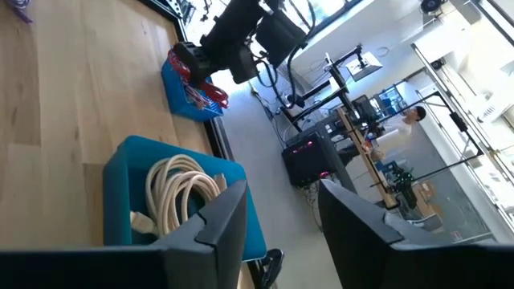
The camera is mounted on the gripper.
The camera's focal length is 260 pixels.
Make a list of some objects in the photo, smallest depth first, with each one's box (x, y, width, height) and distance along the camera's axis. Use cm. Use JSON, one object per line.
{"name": "blue plastic basket", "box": [103, 136, 164, 125], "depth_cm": 31.6}
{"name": "coiled beige cable", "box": [145, 155, 75, 81], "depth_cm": 36.3}
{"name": "wooden desk", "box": [0, 0, 211, 249], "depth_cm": 40.4}
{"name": "blue plastic basket", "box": [161, 59, 62, 63], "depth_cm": 53.9}
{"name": "wooden desk", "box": [337, 108, 61, 100], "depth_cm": 297.4}
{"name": "cardboard box", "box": [413, 181, 23, 20], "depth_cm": 348.3}

